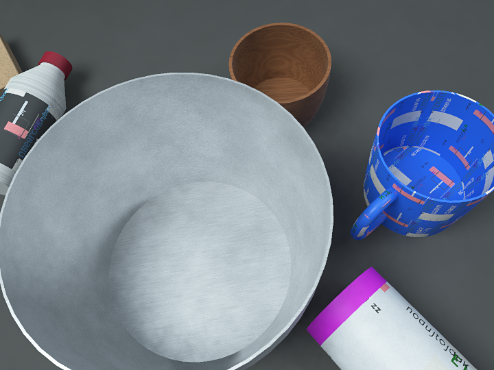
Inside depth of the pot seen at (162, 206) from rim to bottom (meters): 0.131
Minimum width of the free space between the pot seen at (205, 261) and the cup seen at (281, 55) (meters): 0.037
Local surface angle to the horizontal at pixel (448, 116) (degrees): 88
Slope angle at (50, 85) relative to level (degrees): 56
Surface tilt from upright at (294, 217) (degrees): 16
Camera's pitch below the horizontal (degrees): 65
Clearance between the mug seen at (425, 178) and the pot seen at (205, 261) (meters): 0.030
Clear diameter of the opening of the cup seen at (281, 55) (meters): 0.085
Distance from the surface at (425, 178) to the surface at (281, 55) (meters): 0.182
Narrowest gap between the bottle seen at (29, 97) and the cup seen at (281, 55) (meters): 0.171
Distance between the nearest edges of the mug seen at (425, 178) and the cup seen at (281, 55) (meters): 0.061
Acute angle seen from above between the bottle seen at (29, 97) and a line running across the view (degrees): 73
